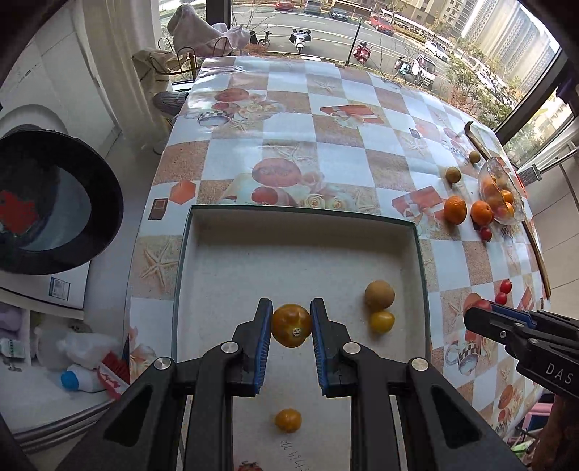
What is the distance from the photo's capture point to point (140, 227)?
7.76 inches

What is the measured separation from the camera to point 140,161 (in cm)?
85.1

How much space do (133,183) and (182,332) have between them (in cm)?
98.7

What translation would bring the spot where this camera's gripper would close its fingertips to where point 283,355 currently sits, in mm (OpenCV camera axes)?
(-7, 54, 40)

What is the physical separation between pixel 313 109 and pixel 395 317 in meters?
0.293

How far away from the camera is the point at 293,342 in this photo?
0.352 feet

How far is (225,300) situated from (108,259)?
32.83 inches

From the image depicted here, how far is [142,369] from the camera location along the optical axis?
5.91 inches

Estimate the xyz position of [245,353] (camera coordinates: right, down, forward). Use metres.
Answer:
(-0.017, 0.038, 0.073)

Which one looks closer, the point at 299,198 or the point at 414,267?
the point at 414,267

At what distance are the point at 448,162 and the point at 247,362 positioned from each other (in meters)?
0.405

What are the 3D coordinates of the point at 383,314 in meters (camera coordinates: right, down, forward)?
(0.079, 0.057, 0.176)

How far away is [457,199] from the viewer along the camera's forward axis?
0.735 ft

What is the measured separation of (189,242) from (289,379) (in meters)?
0.141

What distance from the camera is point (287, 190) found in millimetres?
227

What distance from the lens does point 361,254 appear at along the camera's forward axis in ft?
0.692

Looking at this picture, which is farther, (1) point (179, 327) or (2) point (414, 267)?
(2) point (414, 267)

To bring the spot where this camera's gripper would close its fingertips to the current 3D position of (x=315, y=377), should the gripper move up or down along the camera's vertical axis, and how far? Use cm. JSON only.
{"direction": "down", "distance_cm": 7.5}

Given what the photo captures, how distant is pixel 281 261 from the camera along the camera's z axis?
7.81 inches

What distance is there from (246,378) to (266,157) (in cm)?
22.8

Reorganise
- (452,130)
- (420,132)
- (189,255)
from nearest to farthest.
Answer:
(189,255), (420,132), (452,130)

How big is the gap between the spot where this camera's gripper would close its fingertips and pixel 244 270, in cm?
7.5

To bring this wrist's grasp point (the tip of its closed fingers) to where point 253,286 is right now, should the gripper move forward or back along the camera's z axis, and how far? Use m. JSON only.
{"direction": "forward", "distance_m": 0.057}

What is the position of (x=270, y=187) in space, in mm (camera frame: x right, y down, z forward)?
(-22, -62, 226)

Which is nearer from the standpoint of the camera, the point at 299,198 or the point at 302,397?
the point at 302,397

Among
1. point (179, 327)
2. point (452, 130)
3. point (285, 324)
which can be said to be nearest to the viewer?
point (285, 324)

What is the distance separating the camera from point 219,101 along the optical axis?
0.270 meters
